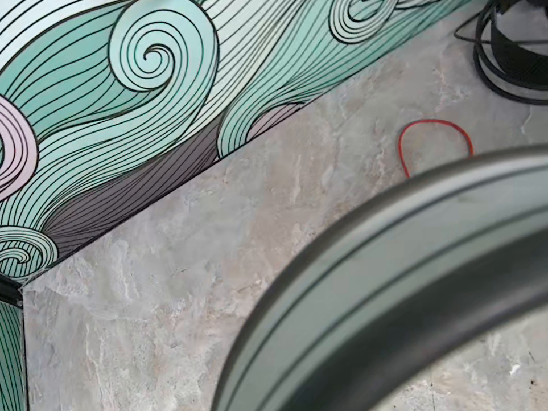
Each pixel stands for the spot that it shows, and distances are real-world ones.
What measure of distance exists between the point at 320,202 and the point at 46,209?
429mm

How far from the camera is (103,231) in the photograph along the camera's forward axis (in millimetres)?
651

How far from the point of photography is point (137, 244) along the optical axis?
596 mm

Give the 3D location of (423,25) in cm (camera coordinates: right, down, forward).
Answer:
(21.6, -24.9, 64.8)

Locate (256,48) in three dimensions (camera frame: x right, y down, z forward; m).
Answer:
(-0.030, -0.203, 0.563)

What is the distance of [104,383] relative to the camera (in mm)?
493

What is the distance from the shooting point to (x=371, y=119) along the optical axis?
58.8 cm

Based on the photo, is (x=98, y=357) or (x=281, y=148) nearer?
(x=98, y=357)

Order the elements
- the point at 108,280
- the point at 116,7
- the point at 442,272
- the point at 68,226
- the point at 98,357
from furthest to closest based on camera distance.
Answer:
1. the point at 68,226
2. the point at 108,280
3. the point at 98,357
4. the point at 116,7
5. the point at 442,272

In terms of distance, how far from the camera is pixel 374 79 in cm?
62.1

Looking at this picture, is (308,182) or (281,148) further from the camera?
(281,148)

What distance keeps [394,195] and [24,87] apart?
0.52m

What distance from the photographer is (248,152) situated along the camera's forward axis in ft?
2.04

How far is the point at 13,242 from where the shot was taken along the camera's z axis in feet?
1.92

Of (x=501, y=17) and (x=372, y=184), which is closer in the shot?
(x=372, y=184)

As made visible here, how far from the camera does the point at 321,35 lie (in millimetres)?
596

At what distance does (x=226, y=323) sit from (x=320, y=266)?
0.45m

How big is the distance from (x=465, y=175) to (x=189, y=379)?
1.557 feet

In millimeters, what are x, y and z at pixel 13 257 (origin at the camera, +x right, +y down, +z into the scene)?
(-459, 85, 607)

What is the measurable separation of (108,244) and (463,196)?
0.63 metres

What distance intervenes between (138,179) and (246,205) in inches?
7.51

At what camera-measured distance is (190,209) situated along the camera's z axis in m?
0.60

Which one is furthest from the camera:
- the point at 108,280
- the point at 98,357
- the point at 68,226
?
the point at 68,226
